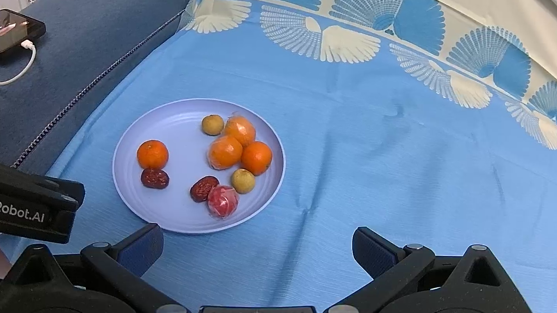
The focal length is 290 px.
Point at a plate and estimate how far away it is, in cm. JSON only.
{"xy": [172, 124], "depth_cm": 37.2}
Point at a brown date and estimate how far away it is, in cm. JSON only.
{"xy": [201, 190], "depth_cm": 29.9}
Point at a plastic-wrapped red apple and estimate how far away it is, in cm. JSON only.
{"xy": [222, 201], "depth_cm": 28.4}
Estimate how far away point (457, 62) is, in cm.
55.3
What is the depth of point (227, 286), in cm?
25.3
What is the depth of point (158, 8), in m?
0.48
